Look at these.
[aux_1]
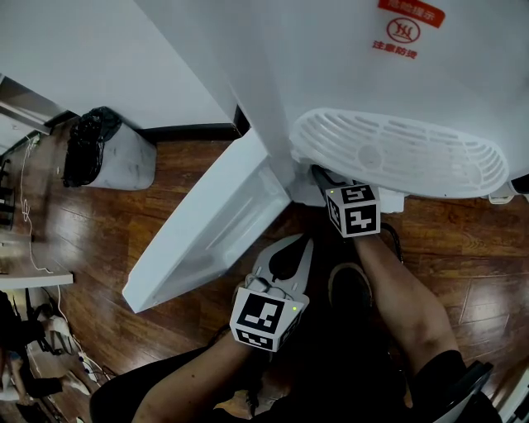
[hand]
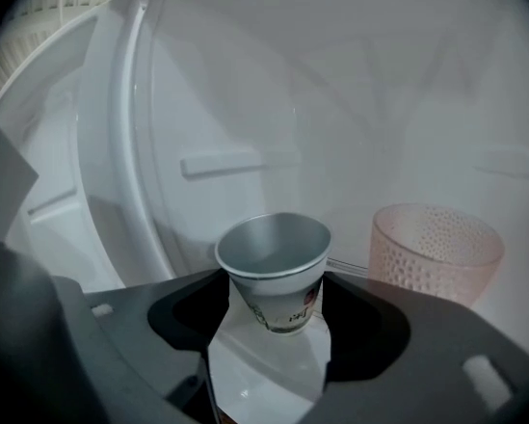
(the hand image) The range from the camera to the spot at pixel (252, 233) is 10.8 cm.
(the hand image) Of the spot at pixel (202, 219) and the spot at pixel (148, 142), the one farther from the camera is the spot at pixel (202, 219).
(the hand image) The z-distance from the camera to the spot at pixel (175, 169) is 8.7 cm.
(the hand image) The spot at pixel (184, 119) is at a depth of 8.4 cm.
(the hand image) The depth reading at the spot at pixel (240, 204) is 12.9 cm.
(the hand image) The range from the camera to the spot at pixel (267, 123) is 13.8 cm.
